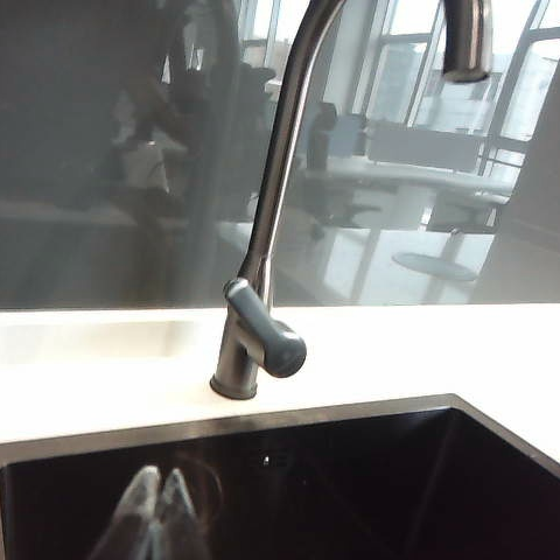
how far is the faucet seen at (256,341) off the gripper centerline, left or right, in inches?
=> right: 1.7 inches
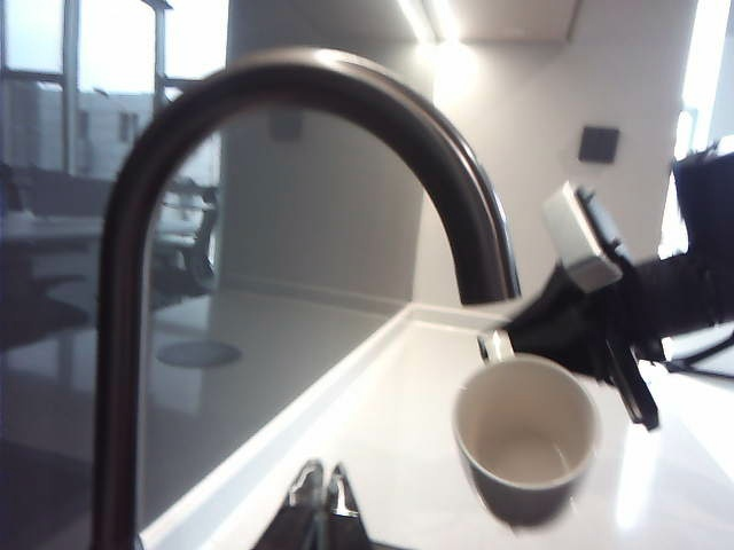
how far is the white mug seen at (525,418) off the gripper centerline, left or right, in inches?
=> right: 4.2 inches
